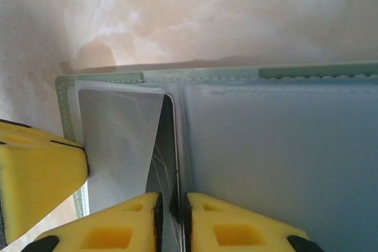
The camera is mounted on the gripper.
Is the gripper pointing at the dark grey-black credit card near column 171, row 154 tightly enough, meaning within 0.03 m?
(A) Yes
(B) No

A

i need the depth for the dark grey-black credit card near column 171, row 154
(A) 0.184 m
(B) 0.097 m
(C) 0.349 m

B

